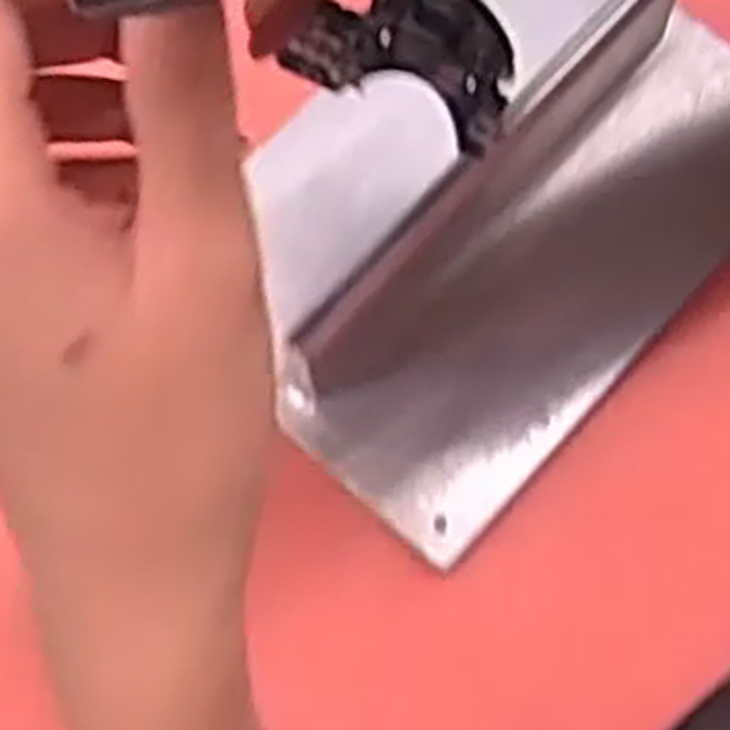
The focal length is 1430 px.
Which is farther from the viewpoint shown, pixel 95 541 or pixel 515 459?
pixel 515 459

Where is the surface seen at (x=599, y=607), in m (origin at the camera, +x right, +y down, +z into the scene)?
(0.076, 0.078, 0.469)

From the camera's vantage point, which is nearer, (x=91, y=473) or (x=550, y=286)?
(x=91, y=473)

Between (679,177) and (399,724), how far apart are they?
0.656ft

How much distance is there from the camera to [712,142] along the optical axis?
18.85 inches

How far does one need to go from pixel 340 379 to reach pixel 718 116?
0.16 metres

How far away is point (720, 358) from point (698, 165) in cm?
6.5

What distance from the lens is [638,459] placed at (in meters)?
0.47

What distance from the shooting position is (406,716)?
0.46 metres

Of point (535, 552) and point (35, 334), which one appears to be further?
point (535, 552)

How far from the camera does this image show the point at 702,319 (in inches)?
18.47

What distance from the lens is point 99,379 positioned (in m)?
0.24

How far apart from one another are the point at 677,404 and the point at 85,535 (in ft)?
0.87

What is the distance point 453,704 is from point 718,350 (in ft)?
0.47

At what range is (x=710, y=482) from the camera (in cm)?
47.0

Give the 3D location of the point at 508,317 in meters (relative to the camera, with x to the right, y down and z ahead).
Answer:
(0.047, -0.015, 0.463)

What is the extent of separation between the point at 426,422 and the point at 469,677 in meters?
0.08

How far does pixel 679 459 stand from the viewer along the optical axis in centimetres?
47.2

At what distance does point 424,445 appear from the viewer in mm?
453

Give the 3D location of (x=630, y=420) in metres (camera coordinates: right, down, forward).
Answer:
(0.088, 0.018, 0.474)

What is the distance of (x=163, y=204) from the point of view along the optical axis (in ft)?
0.80
